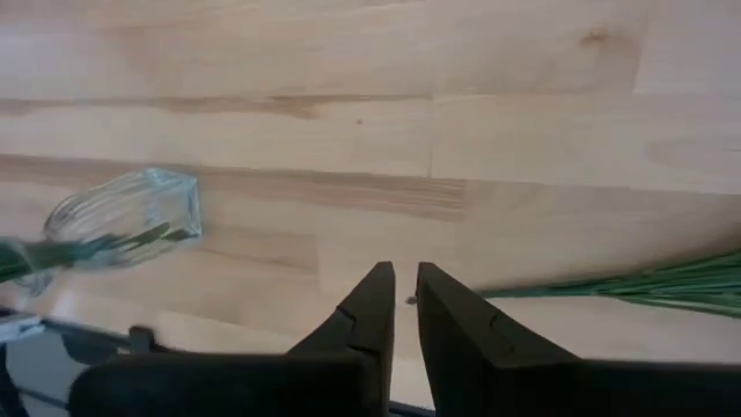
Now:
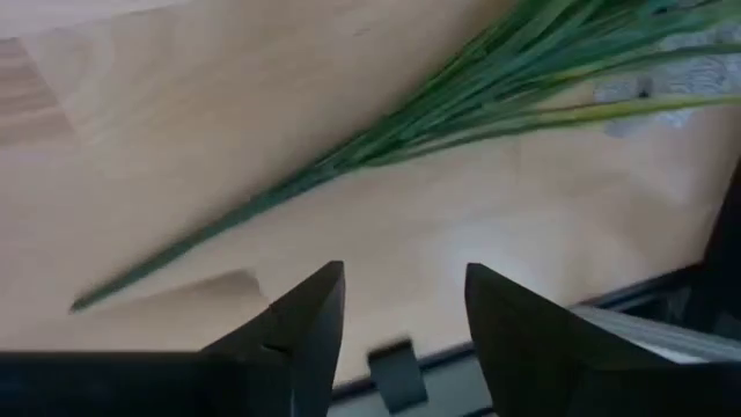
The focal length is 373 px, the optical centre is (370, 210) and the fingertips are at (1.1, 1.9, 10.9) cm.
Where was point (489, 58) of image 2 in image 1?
[739, 269]
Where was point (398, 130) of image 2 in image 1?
[651, 287]
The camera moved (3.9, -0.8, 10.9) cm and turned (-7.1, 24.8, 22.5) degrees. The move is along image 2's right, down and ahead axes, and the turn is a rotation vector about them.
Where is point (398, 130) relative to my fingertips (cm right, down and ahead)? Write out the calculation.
Match in image 1: (651, 287)
Lens distortion: too large to triangulate
Depth by eye: about 14.1 cm
Right of the camera = (x - centre x) * depth / focal length = (398 - 370) * 14.1 / 373 = 1.1 cm
Down from the camera = (y - centre y) * depth / focal length = (130 - 210) * 14.1 / 373 = -3.0 cm
Offset = (right, down, depth) - fingertips = (1.1, -3.0, 14.1) - (1.1, 1.9, 10.9) = (0.0, -4.9, 3.2) cm
Is that point where the fingertips would close? no
